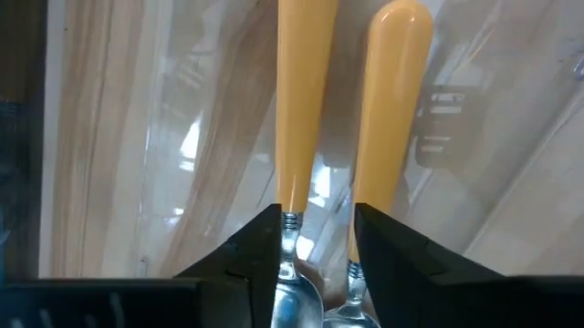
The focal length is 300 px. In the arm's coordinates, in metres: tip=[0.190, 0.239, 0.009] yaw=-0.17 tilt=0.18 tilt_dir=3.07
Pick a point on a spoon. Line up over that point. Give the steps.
Spoon: at (400, 30)
Where the gripper would land: (325, 196)
Error right in the picture ≈ 0.022 m
Error up in the picture ≈ 0.064 m
Picture right, in the arm's axes = (cos(yaw), sin(yaw)) = (cos(-0.17), sin(-0.17)) = (0.986, -0.169)
Picture up, in the arm's axes = (-sin(yaw), cos(yaw)) = (0.169, 0.986)
Move = error right × picture right + error up × picture up = 0.022 × (0.986, -0.169) + 0.064 × (0.169, 0.986) = (0.033, 0.059) m
Target = tip + move = (0.190, 0.239) + (0.033, 0.059) = (0.223, 0.298) m
Distance to move = √(0.033² + 0.059²) = 0.068 m
Lined up before the move (within 0.02 m)? 0.068 ≥ 0.02, so no
